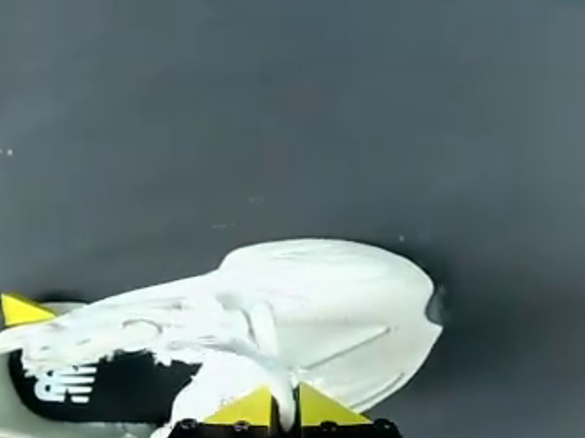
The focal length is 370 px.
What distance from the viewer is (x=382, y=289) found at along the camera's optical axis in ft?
0.55

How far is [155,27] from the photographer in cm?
24.2

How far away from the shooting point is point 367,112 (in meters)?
0.23

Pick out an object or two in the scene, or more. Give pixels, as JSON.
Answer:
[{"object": "sneaker", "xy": [252, 321]}]

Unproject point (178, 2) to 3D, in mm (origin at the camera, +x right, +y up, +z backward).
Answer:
(-85, 166, -243)

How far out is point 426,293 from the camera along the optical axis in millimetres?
171

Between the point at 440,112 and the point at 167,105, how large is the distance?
179 mm

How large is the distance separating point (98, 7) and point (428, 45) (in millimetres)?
260

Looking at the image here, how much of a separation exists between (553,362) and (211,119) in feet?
0.95

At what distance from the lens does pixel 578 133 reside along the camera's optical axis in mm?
216

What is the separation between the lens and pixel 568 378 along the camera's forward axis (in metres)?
0.20

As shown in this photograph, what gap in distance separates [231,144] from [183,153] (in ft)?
0.10

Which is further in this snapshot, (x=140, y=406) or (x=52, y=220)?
(x=52, y=220)

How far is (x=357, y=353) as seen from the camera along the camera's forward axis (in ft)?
0.52

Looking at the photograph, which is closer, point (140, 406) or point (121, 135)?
point (140, 406)

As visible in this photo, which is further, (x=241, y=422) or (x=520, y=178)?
(x=520, y=178)

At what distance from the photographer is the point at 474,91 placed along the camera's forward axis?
223 mm

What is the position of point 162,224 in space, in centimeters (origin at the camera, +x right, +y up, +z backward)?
(-8.2, -0.2, -22.8)
